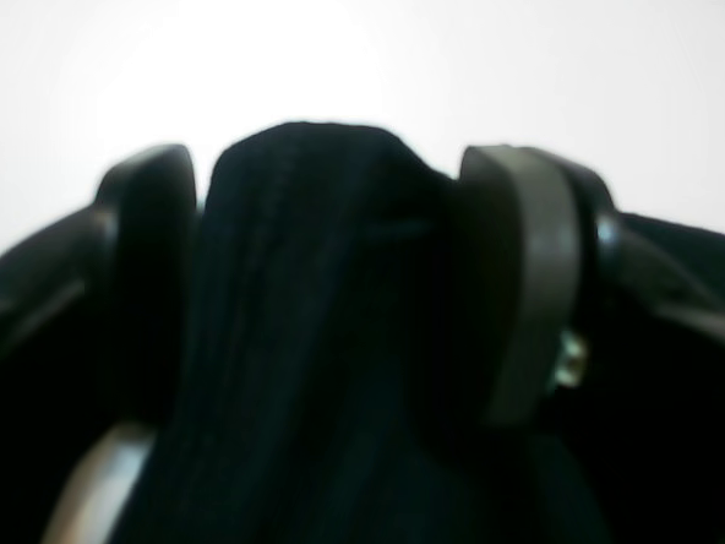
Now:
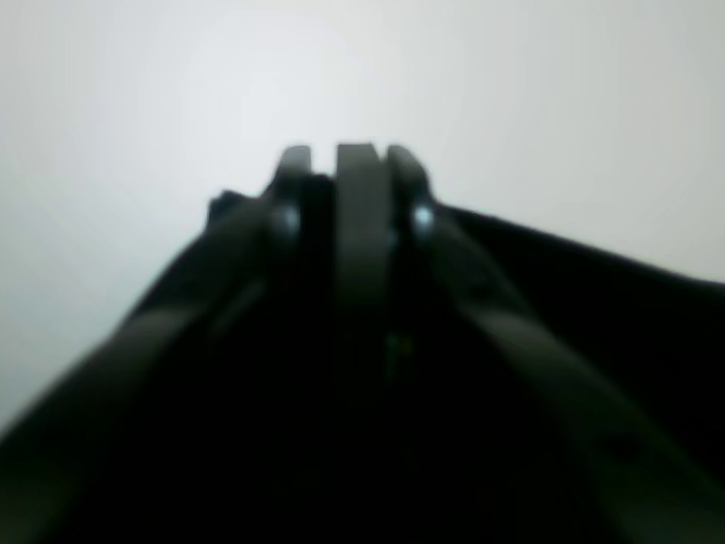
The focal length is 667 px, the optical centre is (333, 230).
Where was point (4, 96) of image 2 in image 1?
out of view
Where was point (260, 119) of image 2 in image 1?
out of view
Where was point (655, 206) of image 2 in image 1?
out of view
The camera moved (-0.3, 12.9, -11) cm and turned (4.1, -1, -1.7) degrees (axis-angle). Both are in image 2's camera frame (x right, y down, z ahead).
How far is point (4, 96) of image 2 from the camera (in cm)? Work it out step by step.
Same point in image 1: out of view, so can't triangulate
Estimated depth ~ 19.6 cm
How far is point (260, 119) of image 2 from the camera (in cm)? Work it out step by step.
Same point in image 1: out of view, so can't triangulate
Estimated depth ~ 20.6 cm
